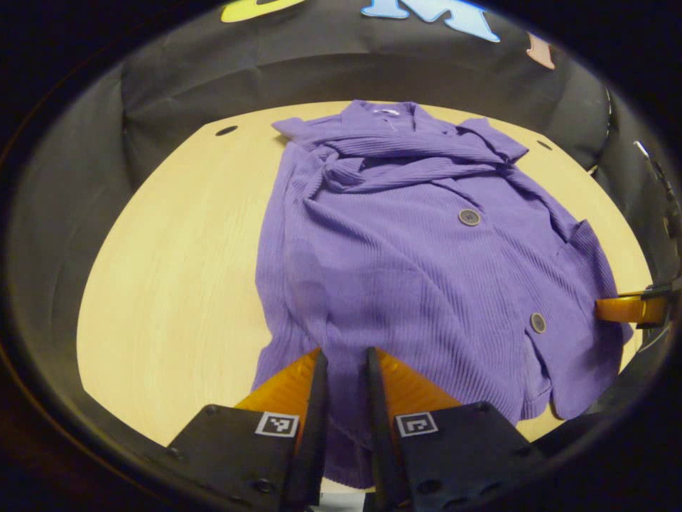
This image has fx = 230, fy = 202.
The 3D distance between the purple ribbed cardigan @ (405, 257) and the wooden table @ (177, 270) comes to 218 mm.
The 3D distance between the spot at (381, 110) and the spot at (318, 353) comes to 508 mm.
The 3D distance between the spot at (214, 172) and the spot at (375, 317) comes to 335 mm.
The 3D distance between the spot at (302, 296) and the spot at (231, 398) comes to 105 mm.
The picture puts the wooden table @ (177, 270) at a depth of 190 mm.
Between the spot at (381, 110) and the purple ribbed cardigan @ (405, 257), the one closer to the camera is the purple ribbed cardigan @ (405, 257).
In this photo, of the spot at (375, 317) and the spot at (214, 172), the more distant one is the spot at (214, 172).
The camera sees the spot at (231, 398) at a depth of 119 mm.
